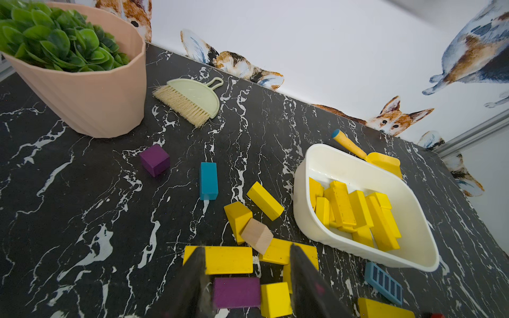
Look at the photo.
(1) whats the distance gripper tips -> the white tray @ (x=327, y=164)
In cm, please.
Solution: 31.2 centimeters
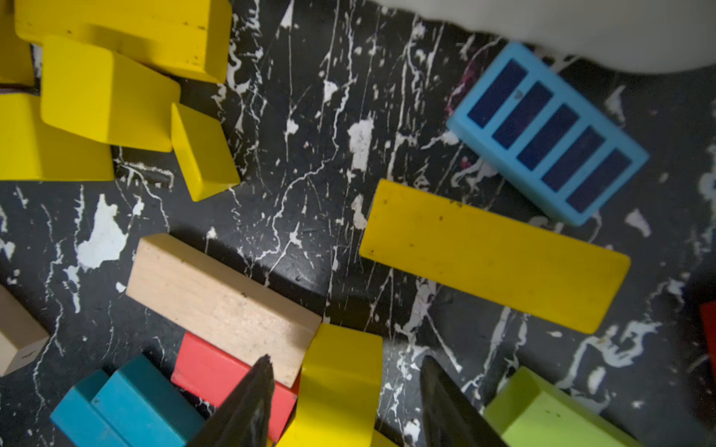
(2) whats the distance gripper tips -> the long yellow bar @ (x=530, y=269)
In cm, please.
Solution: 7.5 centimeters
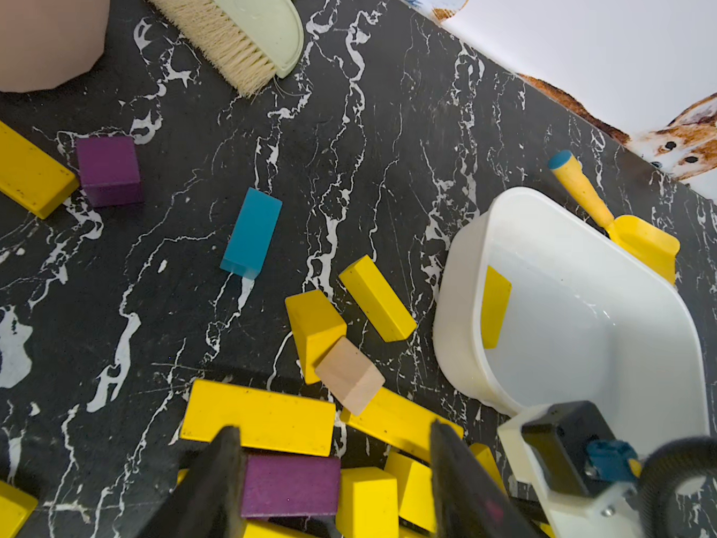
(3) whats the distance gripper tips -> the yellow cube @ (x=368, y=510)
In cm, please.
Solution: 15.1 centimeters
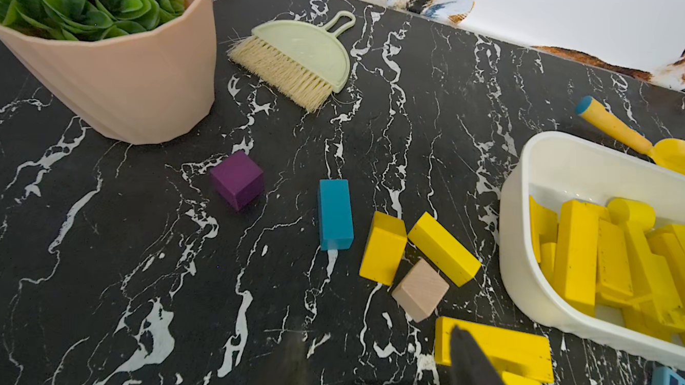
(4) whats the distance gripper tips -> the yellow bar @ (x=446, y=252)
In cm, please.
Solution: 19.6 centimeters
